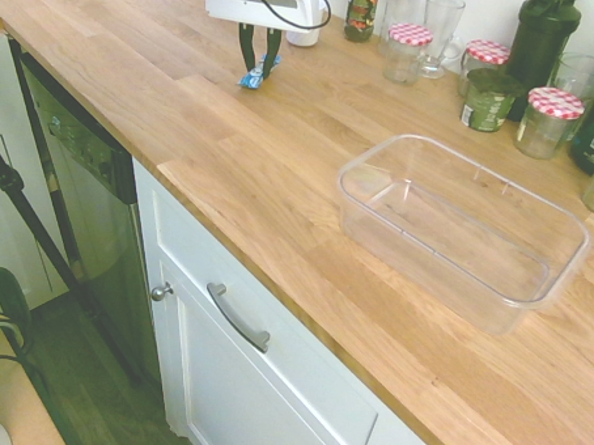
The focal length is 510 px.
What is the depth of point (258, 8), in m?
0.856
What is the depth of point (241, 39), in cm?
90.4
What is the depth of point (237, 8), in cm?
87.0
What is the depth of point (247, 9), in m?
0.864
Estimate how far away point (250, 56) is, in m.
0.923
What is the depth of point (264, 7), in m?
0.851
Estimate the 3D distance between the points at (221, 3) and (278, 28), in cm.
10.7
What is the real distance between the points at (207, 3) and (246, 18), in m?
0.077
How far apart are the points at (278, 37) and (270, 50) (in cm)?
2.9
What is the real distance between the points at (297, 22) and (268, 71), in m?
0.110
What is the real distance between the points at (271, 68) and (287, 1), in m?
0.124
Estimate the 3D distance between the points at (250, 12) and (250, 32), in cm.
4.1
